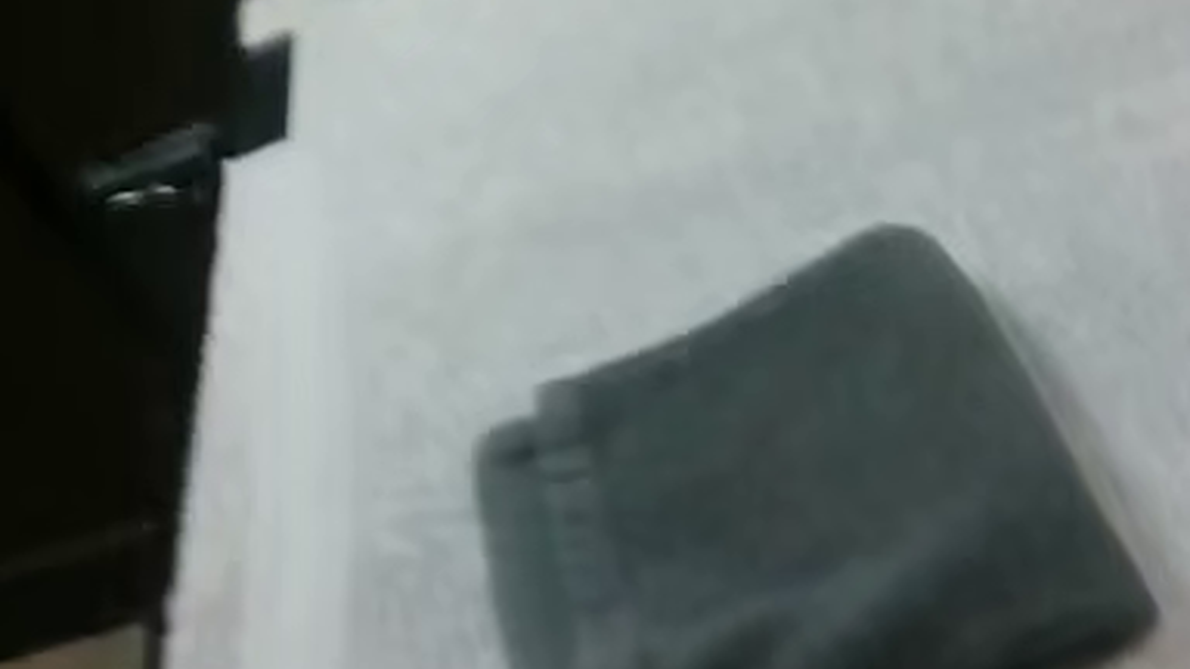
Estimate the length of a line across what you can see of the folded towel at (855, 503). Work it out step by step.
True size ≈ 14.3 cm
Edge pixels: (509, 657), (1053, 416)
Size in the image = sqrt((1053 - 509)^2 + (657 - 416)^2) = 595 px
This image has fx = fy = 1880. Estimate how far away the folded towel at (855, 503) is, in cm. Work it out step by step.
Distance from the camera = focal length * true size / size in the image = 1880 * 14.3 / 595 = 45.2 cm
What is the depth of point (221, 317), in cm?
59.9
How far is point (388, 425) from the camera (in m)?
0.541
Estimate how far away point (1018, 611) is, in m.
0.416
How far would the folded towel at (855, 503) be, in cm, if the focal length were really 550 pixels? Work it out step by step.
Distance from the camera = focal length * true size / size in the image = 550 * 14.3 / 595 = 13.2 cm
